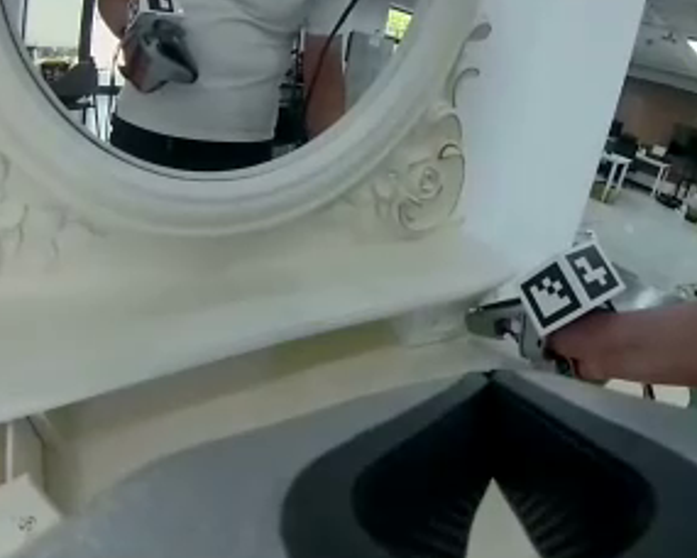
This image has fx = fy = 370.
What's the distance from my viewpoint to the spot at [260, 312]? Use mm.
393 mm, roughly.
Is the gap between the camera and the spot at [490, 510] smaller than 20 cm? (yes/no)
no
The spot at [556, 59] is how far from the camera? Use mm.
Roughly 516 mm from the viewpoint.
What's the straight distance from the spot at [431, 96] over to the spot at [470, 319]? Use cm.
They're about 29.4 cm apart.
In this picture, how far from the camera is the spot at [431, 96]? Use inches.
I'd estimate 16.3 in.
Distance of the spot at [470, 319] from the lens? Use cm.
46.7 cm, roughly.
